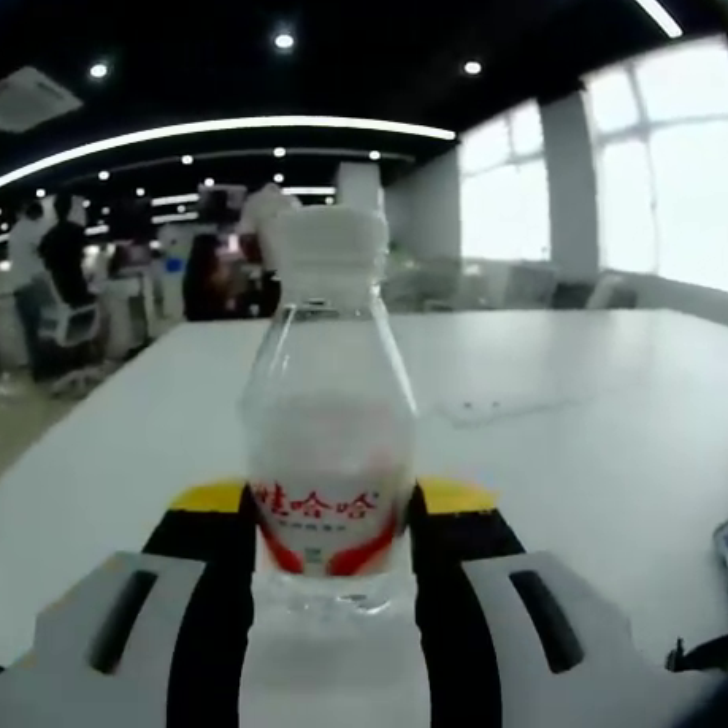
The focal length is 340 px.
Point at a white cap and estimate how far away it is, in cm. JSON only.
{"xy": [313, 237], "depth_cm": 8.9}
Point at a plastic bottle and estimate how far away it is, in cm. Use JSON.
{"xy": [327, 402], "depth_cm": 8.6}
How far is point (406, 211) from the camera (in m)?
5.534
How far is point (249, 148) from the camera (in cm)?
422.8
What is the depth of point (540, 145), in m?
2.425
